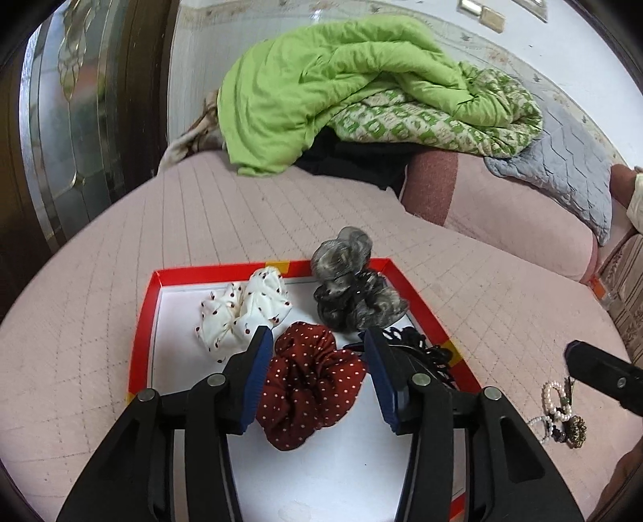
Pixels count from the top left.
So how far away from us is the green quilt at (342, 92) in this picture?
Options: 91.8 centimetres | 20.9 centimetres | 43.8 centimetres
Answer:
43.8 centimetres
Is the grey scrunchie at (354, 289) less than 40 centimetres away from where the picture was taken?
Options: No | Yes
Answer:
Yes
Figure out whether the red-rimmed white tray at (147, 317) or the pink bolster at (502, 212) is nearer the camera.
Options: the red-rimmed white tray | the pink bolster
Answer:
the red-rimmed white tray
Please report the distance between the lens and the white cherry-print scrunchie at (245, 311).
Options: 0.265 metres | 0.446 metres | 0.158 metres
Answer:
0.158 metres
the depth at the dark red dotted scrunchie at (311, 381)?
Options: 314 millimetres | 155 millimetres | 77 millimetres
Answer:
155 millimetres
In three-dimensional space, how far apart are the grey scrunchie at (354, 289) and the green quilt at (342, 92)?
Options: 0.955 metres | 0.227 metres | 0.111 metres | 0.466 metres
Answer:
0.466 metres
